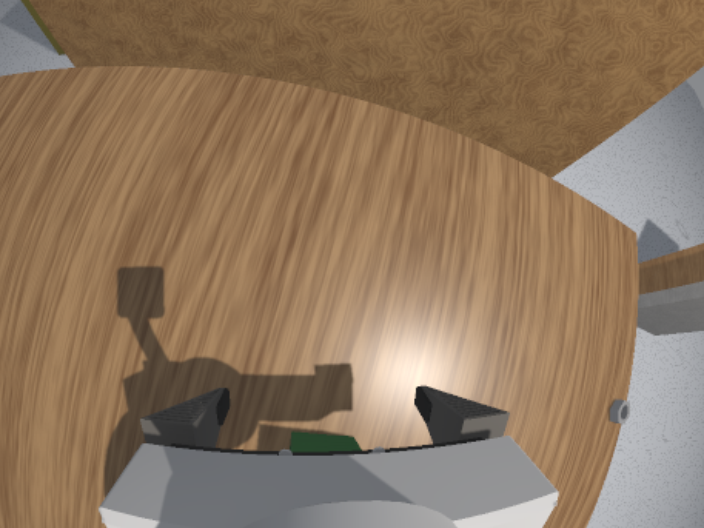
### how much to nudge the hand left or right for the surface at <496, 385>
A: right: 0.15 m
B: left: 0.15 m
A: right: 0.15 m

### Which side of the fingers is the nut @ <616, 408> on, and how far over?
A: right: 0.33 m
B: left: 0.33 m
A: right: 0.33 m

### Where is the surface at <629, 316> left-right relative to the gripper fingers, and how far?
A: right: 0.37 m
B: left: 0.37 m
A: right: 0.37 m

### Quick sanity check: is the surface at <295, 394> closer than 0.052 m to the end effector tips?
A: Yes
B: No
B: No

### How far forward along the gripper's axis does the surface at <496, 385> sit relative to the gripper's fingertips?
A: 0.05 m
B: 0.07 m
B: 0.07 m

